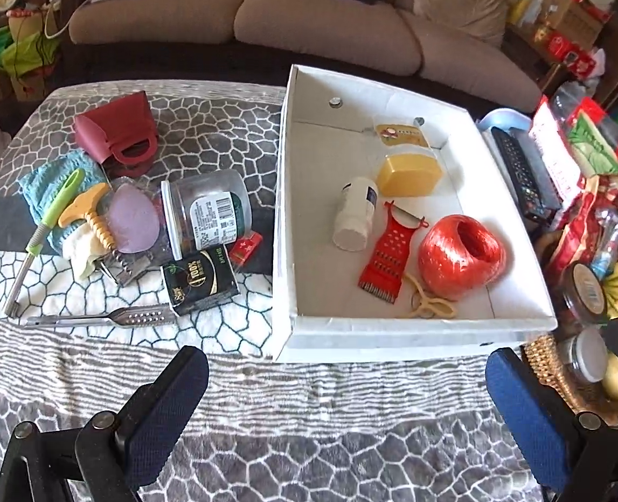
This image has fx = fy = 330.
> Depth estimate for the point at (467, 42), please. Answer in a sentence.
Along the camera's viewing axis, the point at (467, 42) is 1.086 m out.
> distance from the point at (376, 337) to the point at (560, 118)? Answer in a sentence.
The direct distance between the point at (376, 337) and the point at (560, 118) works out to 0.636 m.
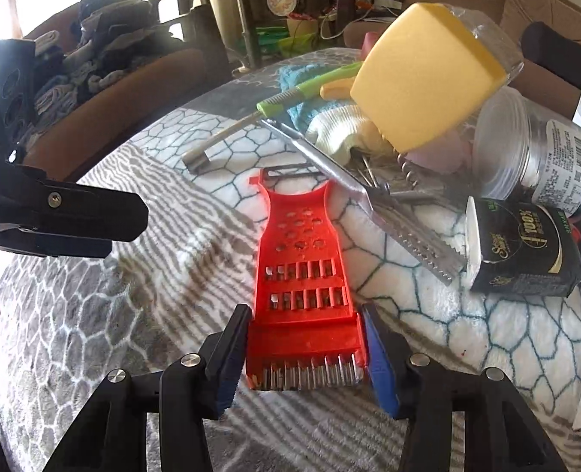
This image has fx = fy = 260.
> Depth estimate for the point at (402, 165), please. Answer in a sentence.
Along the camera's viewing axis, the point at (402, 165) is 0.154 m out.
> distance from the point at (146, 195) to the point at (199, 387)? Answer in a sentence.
The direct distance between the point at (146, 195) and the point at (199, 387) works out to 0.189 m.
